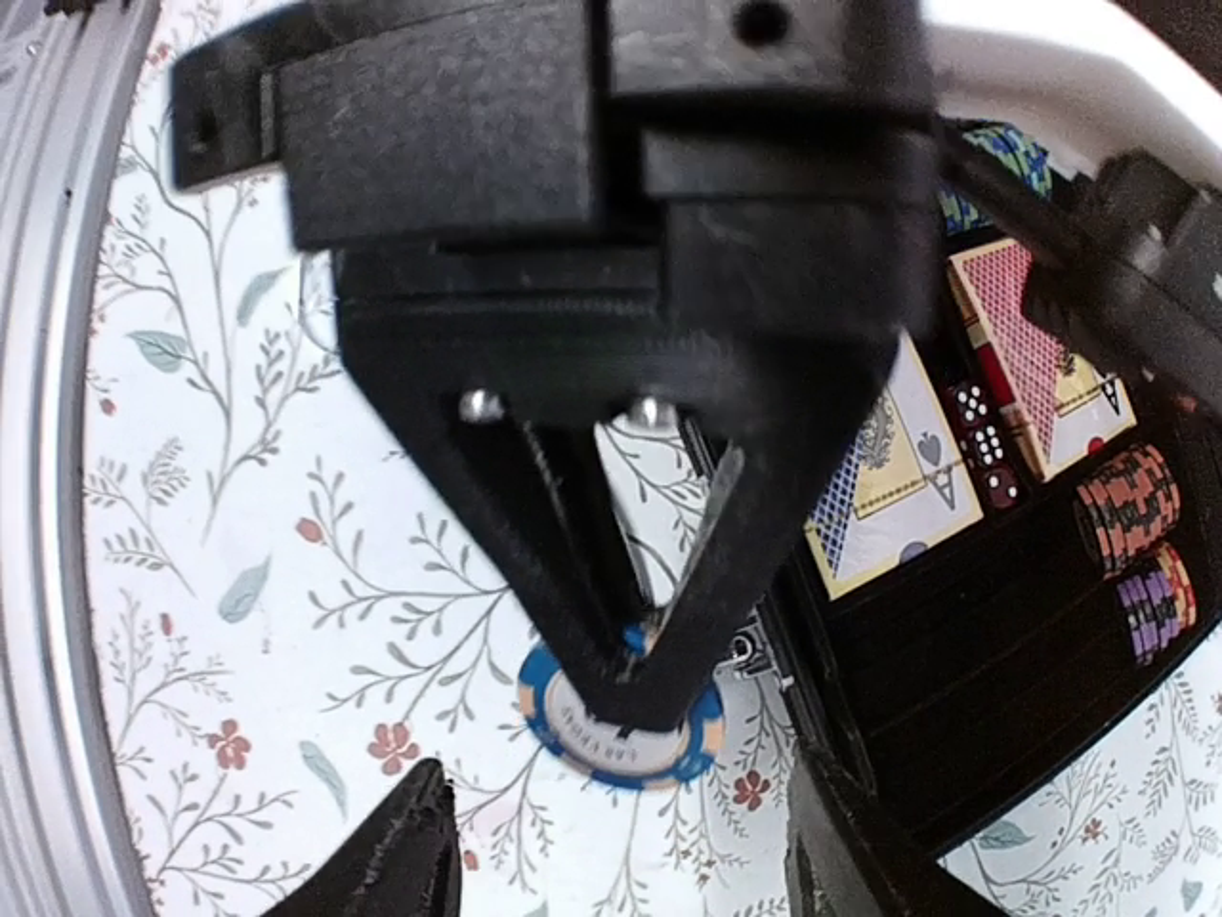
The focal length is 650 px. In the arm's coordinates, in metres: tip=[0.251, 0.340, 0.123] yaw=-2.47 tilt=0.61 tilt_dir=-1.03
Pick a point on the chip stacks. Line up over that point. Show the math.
Chip stacks: at (1140, 547)
Spot straight below the gripper: (590, 671)
Error right in the picture ≈ 0.205 m
Error up in the picture ≈ 0.027 m
Picture right, in the arm's axes = (cos(yaw), sin(yaw)) = (cos(-2.47), sin(-2.47)) = (-0.783, -0.622)
Picture up, in the arm's axes = (-sin(yaw), cos(yaw)) = (0.622, -0.783)
Move = error right × picture right + error up × picture up = 0.205 × (-0.783, -0.622) + 0.027 × (0.622, -0.783) = (-0.144, -0.149) m
Target = tip + move = (0.251, 0.340) + (-0.144, -0.149) = (0.107, 0.191) m
Length of the move = √((-0.144)² + (-0.149)²) = 0.207 m
Lined up to begin with (within 0.02 m)? 0.207 ≥ 0.02, so no
